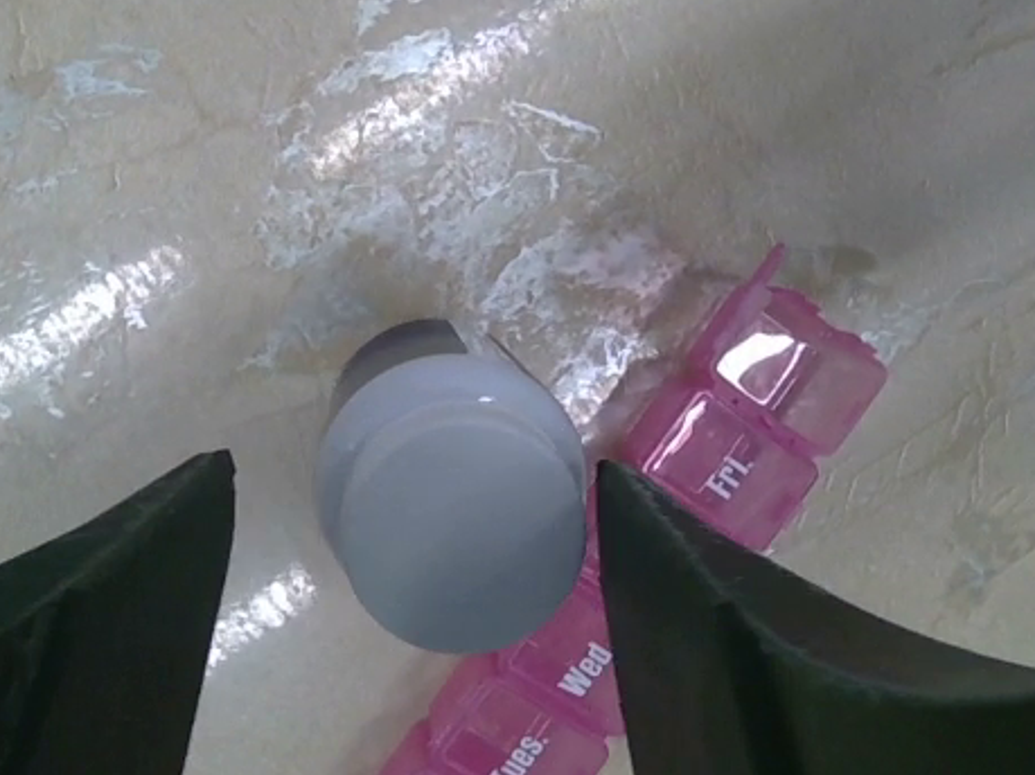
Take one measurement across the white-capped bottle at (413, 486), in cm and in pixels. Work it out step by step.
True size ≈ 4.6 cm
Opposite edges: (314, 482), (584, 493)
Apparent size = sqrt((584 - 314)^2 + (493 - 482)^2) = 270 px
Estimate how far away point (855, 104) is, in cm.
22.2
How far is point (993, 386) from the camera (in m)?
0.235
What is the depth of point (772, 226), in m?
0.224
